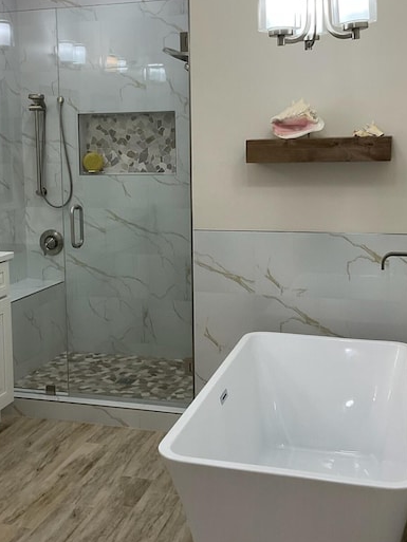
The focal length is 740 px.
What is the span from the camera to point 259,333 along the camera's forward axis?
137 inches

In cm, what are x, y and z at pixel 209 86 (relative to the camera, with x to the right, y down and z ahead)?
(3, -91, 359)

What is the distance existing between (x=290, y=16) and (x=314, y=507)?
148 centimetres

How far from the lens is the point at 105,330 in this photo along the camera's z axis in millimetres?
4169

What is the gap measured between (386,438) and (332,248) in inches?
36.4

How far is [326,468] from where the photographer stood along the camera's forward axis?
3.15 m

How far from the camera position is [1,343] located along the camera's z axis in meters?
3.84

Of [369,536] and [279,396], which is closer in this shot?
[369,536]

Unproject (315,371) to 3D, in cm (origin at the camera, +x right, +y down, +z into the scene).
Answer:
(50, 45, 342)

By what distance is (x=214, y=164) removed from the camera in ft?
12.0

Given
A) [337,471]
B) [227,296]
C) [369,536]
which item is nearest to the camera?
[369,536]

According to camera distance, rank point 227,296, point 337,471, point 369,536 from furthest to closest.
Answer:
point 227,296 → point 337,471 → point 369,536

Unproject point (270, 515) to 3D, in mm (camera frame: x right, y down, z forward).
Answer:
(191, 705, 2207)

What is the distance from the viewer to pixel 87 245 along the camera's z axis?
13.4ft

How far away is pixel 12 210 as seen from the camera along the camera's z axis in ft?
14.3

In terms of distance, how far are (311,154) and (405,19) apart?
2.38 ft

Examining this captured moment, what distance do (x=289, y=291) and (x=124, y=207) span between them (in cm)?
102

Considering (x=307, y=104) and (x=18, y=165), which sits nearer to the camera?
(x=307, y=104)

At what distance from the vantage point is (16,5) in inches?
190

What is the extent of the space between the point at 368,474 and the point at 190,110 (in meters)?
1.86

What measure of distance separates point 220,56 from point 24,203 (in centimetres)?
153

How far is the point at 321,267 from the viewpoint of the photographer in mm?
3595

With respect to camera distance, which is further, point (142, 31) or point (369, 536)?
point (142, 31)
